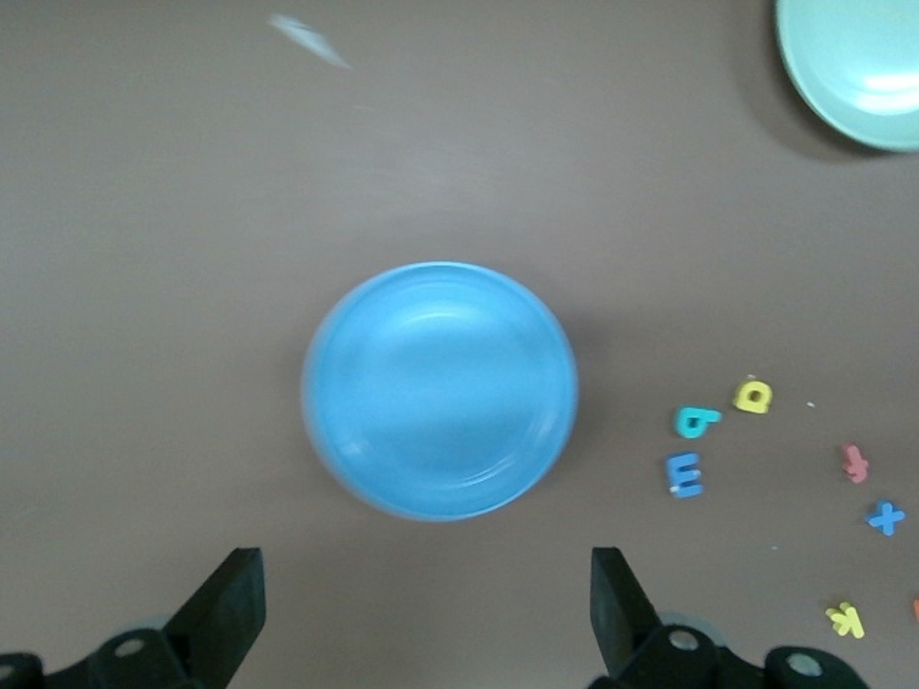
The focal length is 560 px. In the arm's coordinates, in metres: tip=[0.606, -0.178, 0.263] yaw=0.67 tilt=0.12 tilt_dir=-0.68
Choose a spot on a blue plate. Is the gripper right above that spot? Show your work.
Blue plate: pixel (438, 386)
Where the gripper would land: (441, 362)
Gap right in the picture ≈ -0.003 m
Gap up in the picture ≈ -0.018 m
Picture right, in the arm's axes = (cos(yaw), sin(yaw)) = (cos(0.67), sin(0.67)) = (0.784, 0.621)
Picture up, in the arm's axes = (-sin(yaw), cos(yaw)) = (-0.621, 0.784)
Move = gap right × picture right + gap up × picture up = -0.003 × (0.784, 0.621) + (-0.018) × (-0.621, 0.784) = (0.009, -0.016) m
Target = tip + move = (0.606, -0.178) + (0.009, -0.016) = (0.615, -0.194) m
Distance to move = √(0.009² + (-0.016)²) = 0.018 m
Lined up (within 0.02 m)? 0.018 < 0.02, so yes
